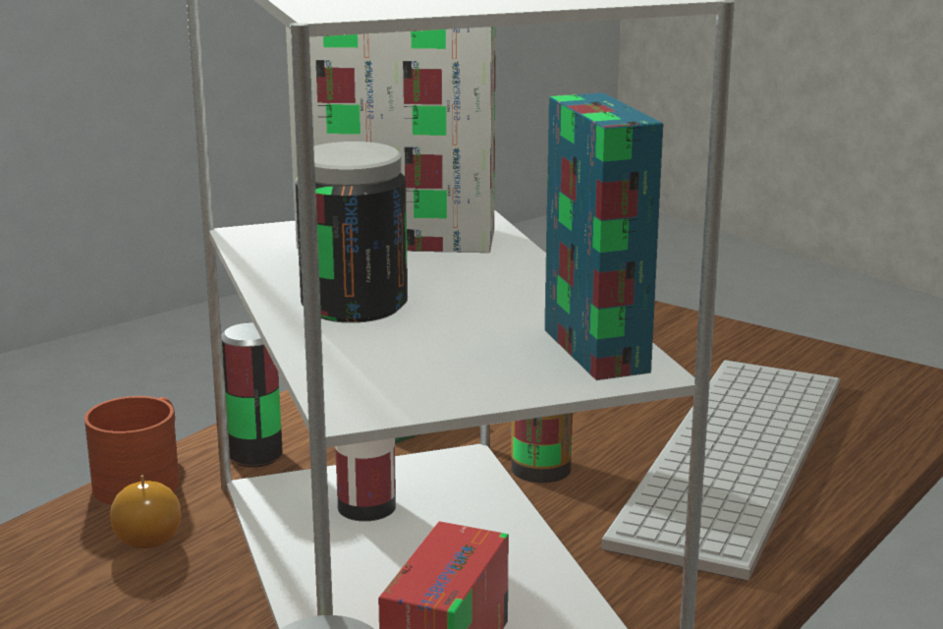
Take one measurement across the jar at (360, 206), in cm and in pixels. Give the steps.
Physical size ≈ 13.3 cm
Endpoints: (358, 142), (366, 321)
Size in pixels = √((366 − 358)² + (321 − 142)²) = 179 px
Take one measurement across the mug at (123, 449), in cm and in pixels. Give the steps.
Physical size ≈ 7.9 cm
Endpoints: (89, 453), (176, 444)
Size in pixels = √((176 − 89)² + (453 − 444)²) = 87 px
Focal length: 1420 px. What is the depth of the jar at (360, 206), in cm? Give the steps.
Distance = focal length × physical size ÷ size in pixels = 1420 × 13.3 ÷ 179 = 105.5 cm
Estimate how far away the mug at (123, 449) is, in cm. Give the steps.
Distance = focal length × physical size ÷ size in pixels = 1420 × 7.9 ÷ 87 = 128.9 cm
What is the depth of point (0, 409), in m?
3.49
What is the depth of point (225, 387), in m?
1.37
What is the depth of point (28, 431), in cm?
337.3
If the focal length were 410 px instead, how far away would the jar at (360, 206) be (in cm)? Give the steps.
Distance = focal length × physical size ÷ size in pixels = 410 × 13.3 ÷ 179 = 30.5 cm
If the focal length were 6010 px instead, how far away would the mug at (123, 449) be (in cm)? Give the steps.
Distance = focal length × physical size ÷ size in pixels = 6010 × 7.9 ÷ 87 = 545.7 cm
